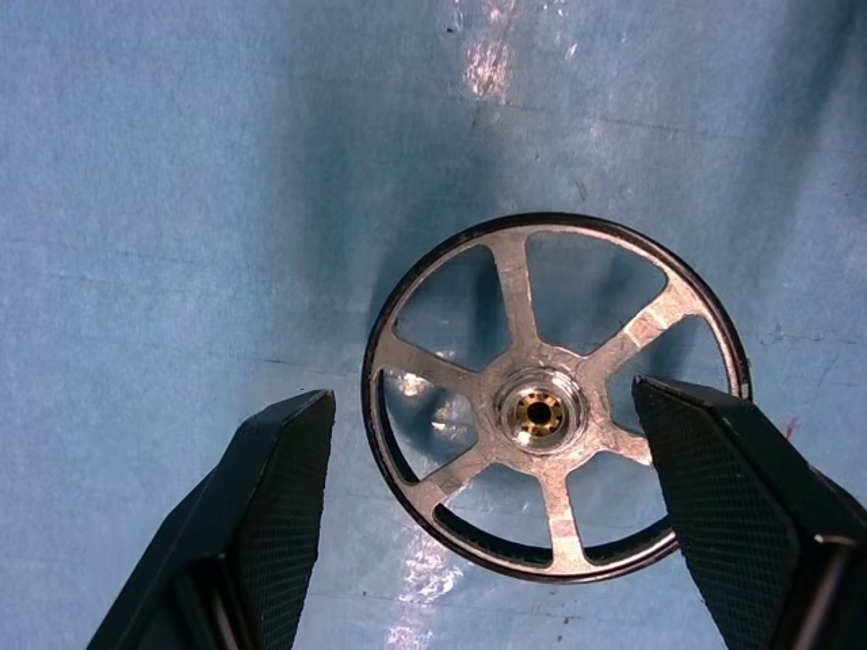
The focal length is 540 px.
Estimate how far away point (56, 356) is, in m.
0.137
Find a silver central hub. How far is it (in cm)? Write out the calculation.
Location: (539, 406)
Endpoints: (497, 410), (584, 410)
Size in the image = 584 - 497 = 87 px
Physical size ≈ 1.7 cm
Depth = focal length · physical size / size in the image = 540 · 1.7 / 87 = 10.6 cm
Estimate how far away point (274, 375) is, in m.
0.138
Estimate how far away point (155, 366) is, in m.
0.137
